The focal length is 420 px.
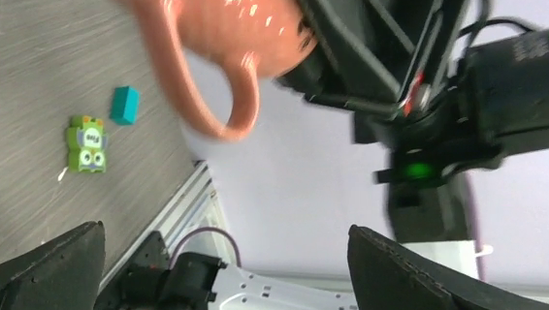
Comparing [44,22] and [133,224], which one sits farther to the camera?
[133,224]

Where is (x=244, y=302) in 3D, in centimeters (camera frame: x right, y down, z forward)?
(-3.8, 18.7, 51.9)

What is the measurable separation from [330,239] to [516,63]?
24.79 inches

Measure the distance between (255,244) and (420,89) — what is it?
73.5cm

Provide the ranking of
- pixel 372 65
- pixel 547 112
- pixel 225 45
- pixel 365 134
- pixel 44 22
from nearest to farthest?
pixel 225 45 → pixel 372 65 → pixel 547 112 → pixel 365 134 → pixel 44 22

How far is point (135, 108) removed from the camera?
593 millimetres

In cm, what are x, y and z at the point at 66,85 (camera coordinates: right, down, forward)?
(-25.8, -8.6, 50.0)

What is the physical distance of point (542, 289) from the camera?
0.745 meters

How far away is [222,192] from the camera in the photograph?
86.1 cm

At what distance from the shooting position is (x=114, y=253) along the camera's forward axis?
563mm

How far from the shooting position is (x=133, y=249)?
1.967ft

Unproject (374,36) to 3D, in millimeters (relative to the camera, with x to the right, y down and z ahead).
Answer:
(42, -50, 186)

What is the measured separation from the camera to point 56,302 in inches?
3.93

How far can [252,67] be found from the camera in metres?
0.161

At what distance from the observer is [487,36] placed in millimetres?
615

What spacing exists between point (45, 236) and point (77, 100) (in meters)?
0.176

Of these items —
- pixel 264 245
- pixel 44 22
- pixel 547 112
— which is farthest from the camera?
pixel 264 245

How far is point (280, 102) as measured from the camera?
0.729 metres

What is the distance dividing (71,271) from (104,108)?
498 mm

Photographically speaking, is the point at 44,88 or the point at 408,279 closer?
the point at 408,279

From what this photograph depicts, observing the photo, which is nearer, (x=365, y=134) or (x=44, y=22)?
(x=365, y=134)

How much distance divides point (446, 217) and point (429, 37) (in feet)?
0.495

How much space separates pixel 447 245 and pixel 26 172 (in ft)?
1.385
